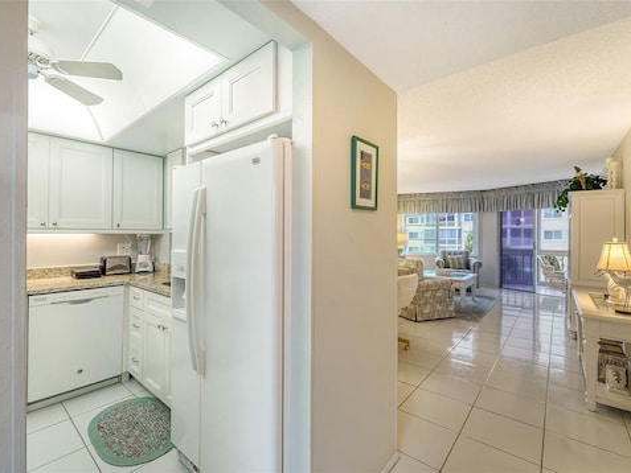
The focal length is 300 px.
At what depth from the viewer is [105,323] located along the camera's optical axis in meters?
2.55

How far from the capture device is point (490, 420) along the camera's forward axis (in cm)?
226

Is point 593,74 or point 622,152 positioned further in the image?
point 622,152

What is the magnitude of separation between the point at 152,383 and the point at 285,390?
66.8 inches

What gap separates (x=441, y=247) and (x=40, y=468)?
8.42 m

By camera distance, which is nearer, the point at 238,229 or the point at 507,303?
the point at 238,229

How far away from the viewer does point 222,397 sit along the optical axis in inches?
57.2

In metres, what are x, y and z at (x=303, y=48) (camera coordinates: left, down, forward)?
(0.06, -0.79, 1.27)

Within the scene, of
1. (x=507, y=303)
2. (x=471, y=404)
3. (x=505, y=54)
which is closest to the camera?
(x=505, y=54)

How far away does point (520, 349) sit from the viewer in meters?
3.63

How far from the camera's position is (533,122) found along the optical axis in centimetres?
293

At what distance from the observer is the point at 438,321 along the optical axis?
4752 mm

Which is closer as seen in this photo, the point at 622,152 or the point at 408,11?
the point at 408,11

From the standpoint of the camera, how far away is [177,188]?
1724mm

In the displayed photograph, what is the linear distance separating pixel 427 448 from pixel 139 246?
330 centimetres

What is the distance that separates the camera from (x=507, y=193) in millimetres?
6879

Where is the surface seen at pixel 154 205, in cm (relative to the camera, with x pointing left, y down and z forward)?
(177, -34, 322)

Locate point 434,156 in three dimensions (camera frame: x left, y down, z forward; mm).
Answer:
(-1629, -1110, 4270)

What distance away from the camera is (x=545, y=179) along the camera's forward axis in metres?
5.93

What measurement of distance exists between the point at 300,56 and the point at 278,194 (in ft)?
1.97

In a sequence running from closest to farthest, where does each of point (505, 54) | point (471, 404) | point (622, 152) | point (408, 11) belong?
point (408, 11)
point (505, 54)
point (471, 404)
point (622, 152)

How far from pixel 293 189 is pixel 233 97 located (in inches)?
28.5

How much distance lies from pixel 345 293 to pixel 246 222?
56cm
